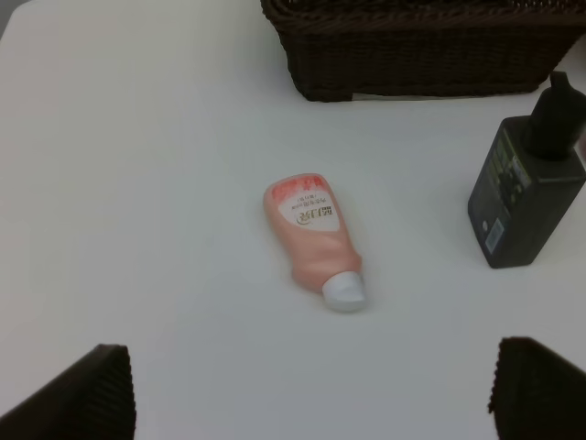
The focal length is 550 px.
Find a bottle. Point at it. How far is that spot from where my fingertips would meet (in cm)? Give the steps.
Where the fingertips would meet: at (312, 359), depth: about 12.4 cm
Bottle: at (302, 208), depth: about 41.6 cm
Ahead = object depth - fingertip depth = 41.6 - 12.4 = 29.2 cm
Right of the fingertips: about 0.0 cm
Down from the fingertips: about -4.2 cm
Total distance = sqrt(ahead^2 + right^2 + down^2) = sqrt(29.2^2 + 0.0^2 + (-4.2)^2) = 29.5 cm
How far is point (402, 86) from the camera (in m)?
0.515
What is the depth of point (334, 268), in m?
0.388
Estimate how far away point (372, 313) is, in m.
0.397
